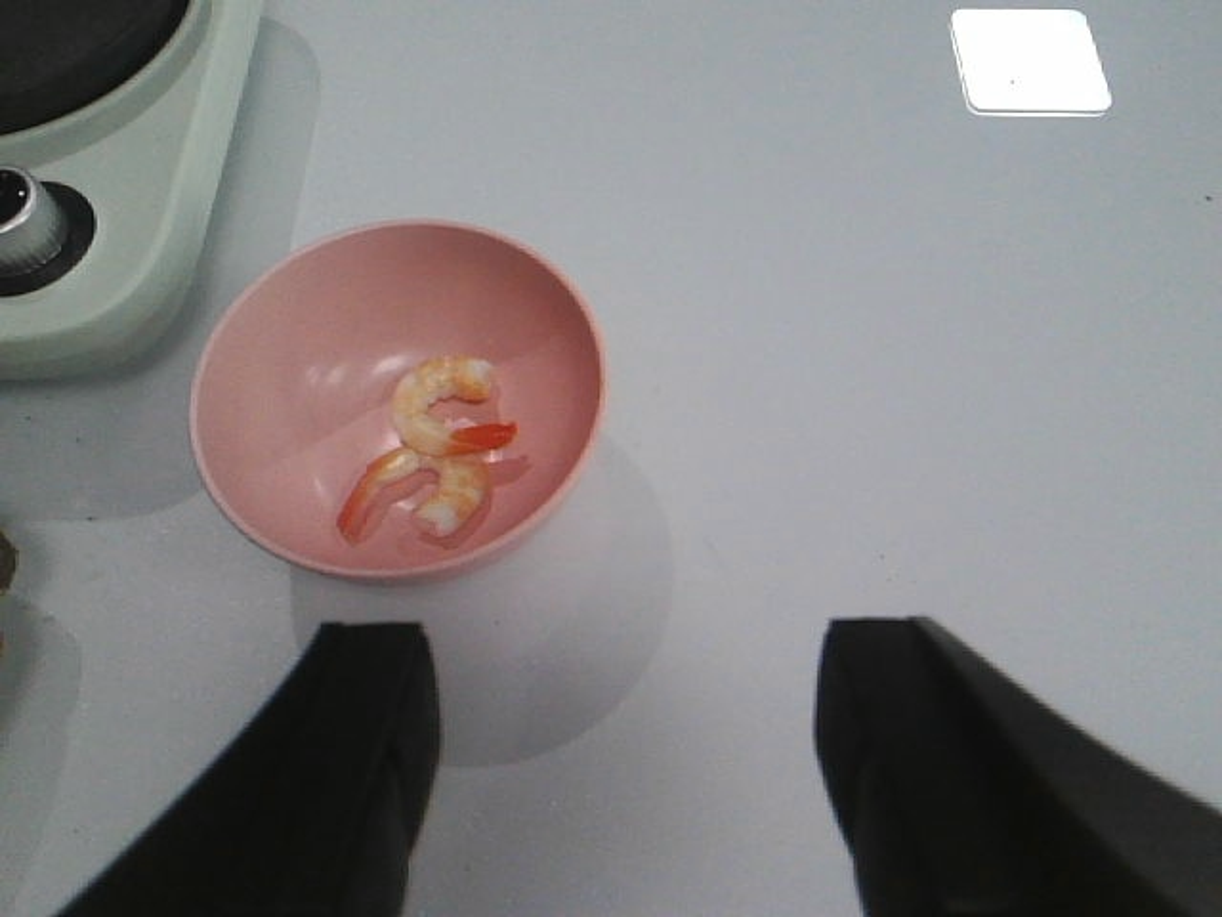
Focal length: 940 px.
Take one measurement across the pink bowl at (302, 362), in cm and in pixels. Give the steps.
Physical size ≈ 13.1 cm
Opposite edges: (191, 401), (602, 401)
Size in pixels = 602 - 191 = 411 px
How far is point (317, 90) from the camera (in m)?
0.452
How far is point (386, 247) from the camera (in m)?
0.339
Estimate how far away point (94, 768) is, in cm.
31.0
